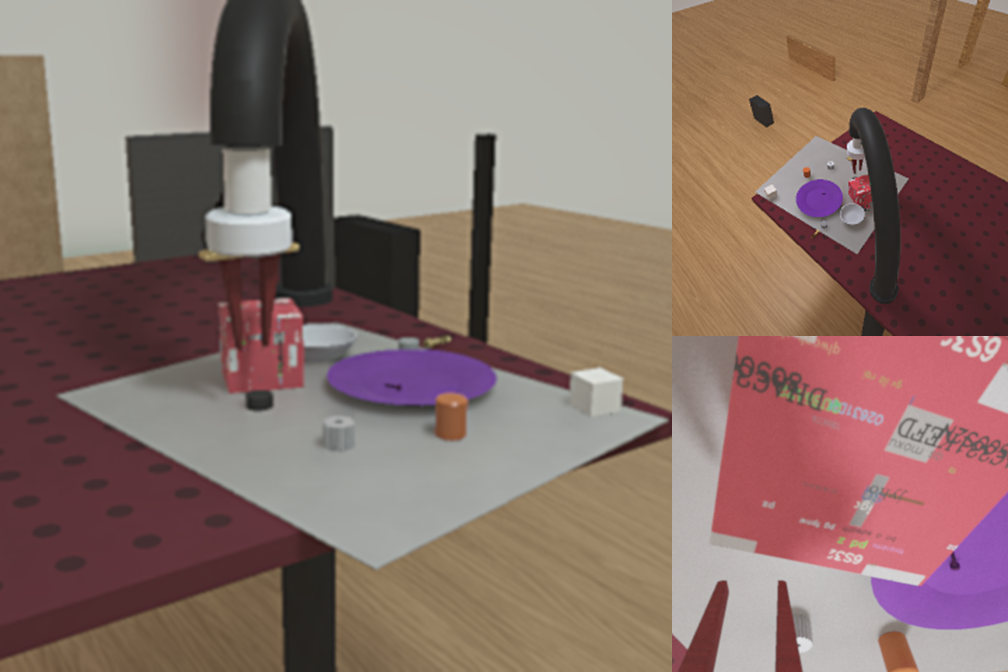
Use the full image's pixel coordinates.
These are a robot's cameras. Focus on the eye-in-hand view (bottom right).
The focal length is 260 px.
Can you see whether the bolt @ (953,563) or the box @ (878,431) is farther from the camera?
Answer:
The bolt.
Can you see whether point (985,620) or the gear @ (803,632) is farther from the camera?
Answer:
Point (985,620).
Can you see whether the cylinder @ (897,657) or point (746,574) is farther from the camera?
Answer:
The cylinder @ (897,657).
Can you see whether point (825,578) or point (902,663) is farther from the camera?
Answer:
Point (902,663).
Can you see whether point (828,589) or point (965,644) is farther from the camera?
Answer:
Point (965,644).
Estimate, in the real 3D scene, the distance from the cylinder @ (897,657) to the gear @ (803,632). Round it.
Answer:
10 cm.
